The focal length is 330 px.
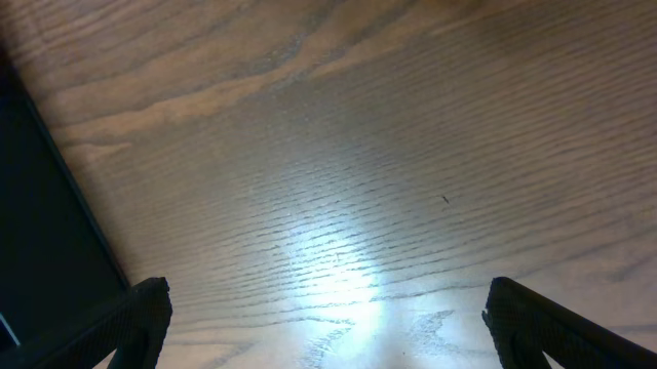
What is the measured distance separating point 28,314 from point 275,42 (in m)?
0.228

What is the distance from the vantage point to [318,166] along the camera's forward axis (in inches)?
8.73

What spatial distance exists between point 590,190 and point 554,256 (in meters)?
0.047

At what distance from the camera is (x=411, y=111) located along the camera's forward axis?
0.202 meters

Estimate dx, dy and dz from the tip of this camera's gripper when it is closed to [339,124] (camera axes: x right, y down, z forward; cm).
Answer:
(0.9, -7.2, 11.7)

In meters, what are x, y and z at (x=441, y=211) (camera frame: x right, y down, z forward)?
(0.076, 0.019, 0.217)

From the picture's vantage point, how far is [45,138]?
0.797ft

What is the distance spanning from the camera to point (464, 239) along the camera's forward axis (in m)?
0.219

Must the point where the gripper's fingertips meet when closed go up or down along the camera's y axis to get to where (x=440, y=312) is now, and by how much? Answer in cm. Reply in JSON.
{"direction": "down", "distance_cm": 5.7}

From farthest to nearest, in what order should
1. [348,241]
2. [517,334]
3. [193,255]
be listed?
[193,255]
[348,241]
[517,334]

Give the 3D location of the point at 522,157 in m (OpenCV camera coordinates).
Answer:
(0.118, -0.016, 0.199)

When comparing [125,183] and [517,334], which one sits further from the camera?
[125,183]

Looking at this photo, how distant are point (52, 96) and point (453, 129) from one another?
0.279 metres

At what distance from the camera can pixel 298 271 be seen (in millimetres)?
246

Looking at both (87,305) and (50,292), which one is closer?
(50,292)

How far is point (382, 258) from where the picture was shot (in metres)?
0.233

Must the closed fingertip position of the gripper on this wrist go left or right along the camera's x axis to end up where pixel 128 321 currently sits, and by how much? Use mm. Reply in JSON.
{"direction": "left", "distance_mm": 46}

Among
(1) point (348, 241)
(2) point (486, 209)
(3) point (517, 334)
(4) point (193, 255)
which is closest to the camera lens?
(3) point (517, 334)

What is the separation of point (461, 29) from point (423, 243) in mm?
133

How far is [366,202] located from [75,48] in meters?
0.225

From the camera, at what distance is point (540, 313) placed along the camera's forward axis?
7.2 centimetres

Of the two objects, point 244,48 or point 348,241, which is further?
point 348,241

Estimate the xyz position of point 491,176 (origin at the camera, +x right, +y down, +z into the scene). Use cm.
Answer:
(10.2, -0.4, 20.5)

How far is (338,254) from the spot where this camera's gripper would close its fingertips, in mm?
144

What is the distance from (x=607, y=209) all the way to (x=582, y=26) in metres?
0.108

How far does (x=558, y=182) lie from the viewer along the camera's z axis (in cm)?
19.9

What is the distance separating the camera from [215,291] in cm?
26.4
